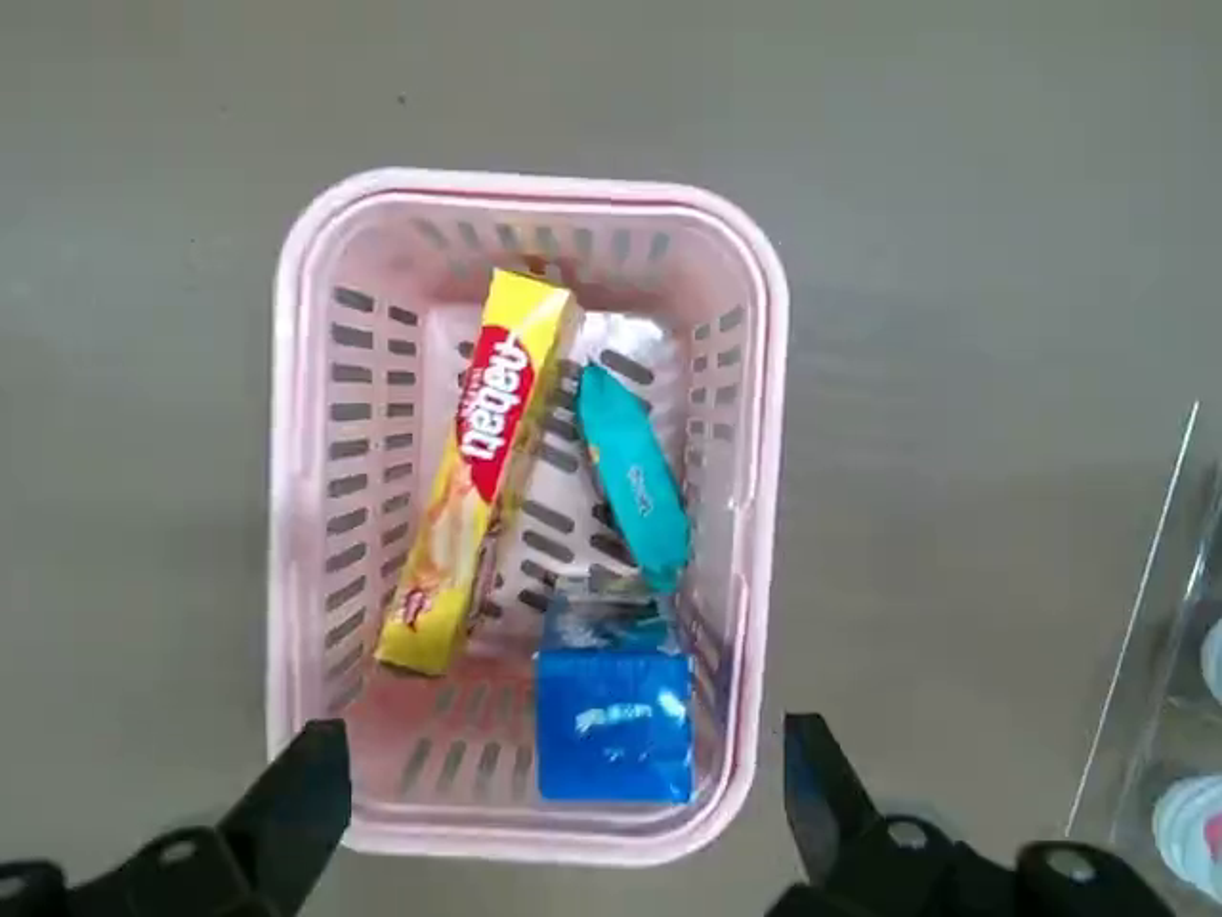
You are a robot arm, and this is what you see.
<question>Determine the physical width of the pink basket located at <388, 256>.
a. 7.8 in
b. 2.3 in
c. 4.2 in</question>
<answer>a. 7.8 in</answer>
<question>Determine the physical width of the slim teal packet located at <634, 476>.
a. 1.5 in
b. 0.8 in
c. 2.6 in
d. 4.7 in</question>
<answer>a. 1.5 in</answer>
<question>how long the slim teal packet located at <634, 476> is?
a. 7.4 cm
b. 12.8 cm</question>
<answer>b. 12.8 cm</answer>
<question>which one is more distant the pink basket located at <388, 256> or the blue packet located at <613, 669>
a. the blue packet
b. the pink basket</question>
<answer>b. the pink basket</answer>
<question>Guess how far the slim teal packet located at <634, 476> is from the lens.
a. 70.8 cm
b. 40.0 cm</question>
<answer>b. 40.0 cm</answer>
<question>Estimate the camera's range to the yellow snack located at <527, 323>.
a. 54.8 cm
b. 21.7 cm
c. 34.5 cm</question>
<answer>c. 34.5 cm</answer>
